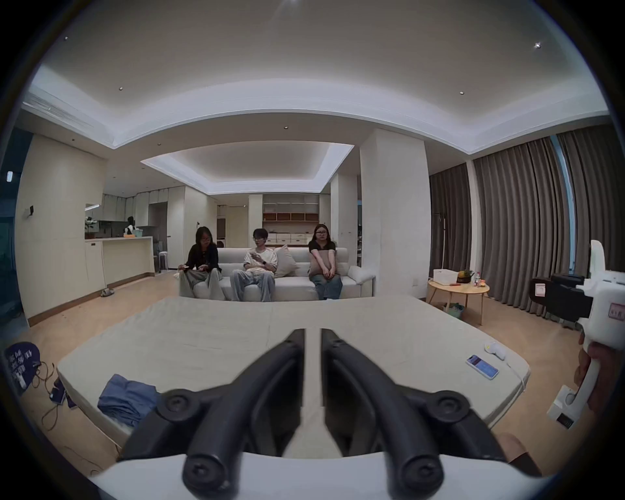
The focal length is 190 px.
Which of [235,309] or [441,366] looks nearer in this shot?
[441,366]

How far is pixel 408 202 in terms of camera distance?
2.098 metres

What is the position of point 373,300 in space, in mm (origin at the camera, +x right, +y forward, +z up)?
(447, 1281, -368)

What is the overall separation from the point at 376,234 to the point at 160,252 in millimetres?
5487

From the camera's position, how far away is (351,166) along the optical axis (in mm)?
3500

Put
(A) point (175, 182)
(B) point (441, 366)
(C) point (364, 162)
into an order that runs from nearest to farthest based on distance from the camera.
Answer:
(B) point (441, 366) → (C) point (364, 162) → (A) point (175, 182)

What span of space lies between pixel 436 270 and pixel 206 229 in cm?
292.9

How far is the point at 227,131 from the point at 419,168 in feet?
8.596

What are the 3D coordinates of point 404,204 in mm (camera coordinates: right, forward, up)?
(1146, 2094, 577)

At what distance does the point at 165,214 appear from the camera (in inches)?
171.82

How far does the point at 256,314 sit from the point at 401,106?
284.2 cm

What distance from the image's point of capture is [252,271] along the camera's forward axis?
2319 mm

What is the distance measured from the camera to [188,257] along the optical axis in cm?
208.8

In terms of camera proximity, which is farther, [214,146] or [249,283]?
[214,146]

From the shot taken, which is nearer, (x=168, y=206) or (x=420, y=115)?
(x=420, y=115)

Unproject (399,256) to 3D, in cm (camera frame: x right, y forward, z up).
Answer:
(107.8, 214.5, -6.4)

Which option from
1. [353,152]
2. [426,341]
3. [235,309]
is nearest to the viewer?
[426,341]

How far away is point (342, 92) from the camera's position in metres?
1.670

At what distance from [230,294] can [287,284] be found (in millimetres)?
712

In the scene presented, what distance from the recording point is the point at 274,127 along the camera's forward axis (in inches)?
79.36

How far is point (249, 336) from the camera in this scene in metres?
0.772

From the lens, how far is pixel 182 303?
1086mm

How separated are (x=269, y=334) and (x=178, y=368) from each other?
44.9 cm
